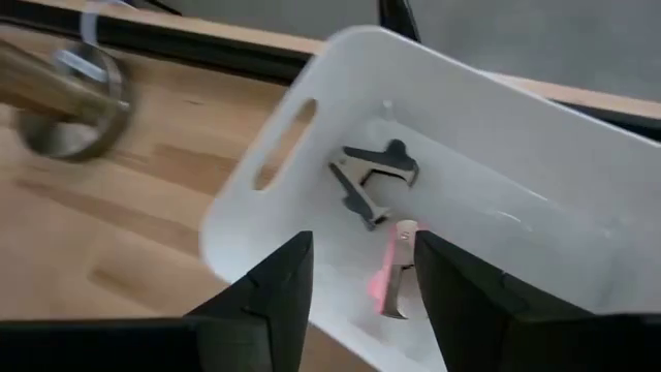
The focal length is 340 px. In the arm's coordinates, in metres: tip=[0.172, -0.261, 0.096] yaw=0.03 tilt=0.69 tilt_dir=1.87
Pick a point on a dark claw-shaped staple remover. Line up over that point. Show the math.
Dark claw-shaped staple remover: pixel (390, 158)
Spot straight below the gripper: (388, 262)
Gap right in the picture ≈ 0.005 m
Gap up in the picture ≈ 0.059 m
Picture right, in the arm's axes = (cos(yaw), sin(yaw)) = (cos(0.03), sin(0.03)) = (1.000, 0.030)
Picture up, in the arm's axes = (-sin(yaw), cos(yaw)) = (-0.030, 1.000)
Move = gap right × picture right + gap up × picture up = 0.005 × (1.000, 0.030) + 0.059 × (-0.030, 1.000) = (0.003, 0.059) m
Target = tip + move = (0.172, -0.261) + (0.003, 0.059) = (0.175, -0.202) m
Length of the move = √(0.003² + 0.059²) = 0.059 m
Already lined up (within 0.02 m)? 0.059 ≥ 0.02, so no
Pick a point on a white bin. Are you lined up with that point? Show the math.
White bin: pixel (485, 123)
Spot straight below the gripper: (388, 262)
Gap right in the picture ≈ 0.055 m
Gap up in the picture ≈ 0.066 m
Picture right, in the arm's axes = (cos(yaw), sin(yaw)) = (cos(0.03), sin(0.03)) = (1.000, 0.030)
Picture up, in the arm's axes = (-sin(yaw), cos(yaw)) = (-0.030, 1.000)
Move = gap right × picture right + gap up × picture up = 0.055 × (1.000, 0.030) + 0.066 × (-0.030, 1.000) = (0.053, 0.068) m
Target = tip + move = (0.172, -0.261) + (0.053, 0.068) = (0.225, -0.193) m
Length of the move = √(0.053² + 0.068²) = 0.086 m
Lined up (within 0.02 m)? 0.086 ≥ 0.02, so no
